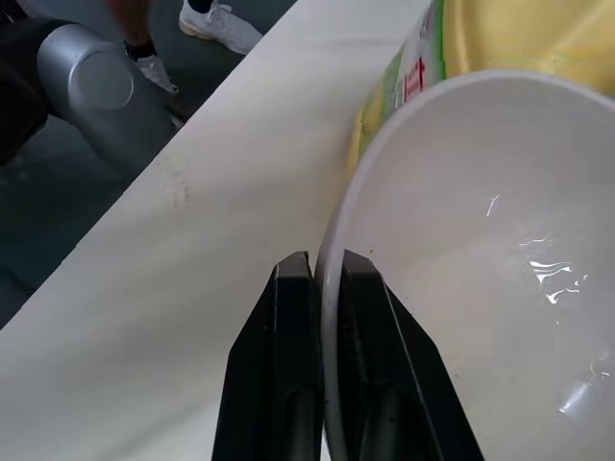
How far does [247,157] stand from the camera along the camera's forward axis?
0.914 feet

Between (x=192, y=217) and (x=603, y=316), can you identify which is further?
(x=192, y=217)

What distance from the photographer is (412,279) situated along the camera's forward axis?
132 millimetres

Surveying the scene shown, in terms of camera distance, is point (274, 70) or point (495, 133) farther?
point (274, 70)

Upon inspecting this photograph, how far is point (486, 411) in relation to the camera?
12.8 cm

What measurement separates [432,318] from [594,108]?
0.264ft

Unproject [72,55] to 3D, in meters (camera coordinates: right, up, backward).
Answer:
(-0.223, 0.170, -0.363)

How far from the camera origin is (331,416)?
0.069 m

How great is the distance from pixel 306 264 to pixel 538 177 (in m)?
0.095

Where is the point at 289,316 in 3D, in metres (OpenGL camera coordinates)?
(-0.002, -0.016, -0.069)

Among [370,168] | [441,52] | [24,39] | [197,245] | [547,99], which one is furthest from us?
[24,39]

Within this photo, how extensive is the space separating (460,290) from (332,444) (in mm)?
88

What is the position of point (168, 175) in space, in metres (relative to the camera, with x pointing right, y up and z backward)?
(-0.091, 0.037, -0.258)

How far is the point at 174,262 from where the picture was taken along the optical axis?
24.5 centimetres

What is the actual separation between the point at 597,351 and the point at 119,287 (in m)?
0.239

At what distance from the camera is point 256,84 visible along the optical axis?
0.299m

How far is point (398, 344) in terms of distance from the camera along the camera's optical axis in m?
0.065

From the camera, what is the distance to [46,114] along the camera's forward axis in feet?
1.300

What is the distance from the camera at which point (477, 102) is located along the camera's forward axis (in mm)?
103

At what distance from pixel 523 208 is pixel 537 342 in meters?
0.049

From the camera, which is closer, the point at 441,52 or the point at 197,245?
the point at 441,52

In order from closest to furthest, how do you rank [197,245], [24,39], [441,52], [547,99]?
[547,99], [441,52], [197,245], [24,39]
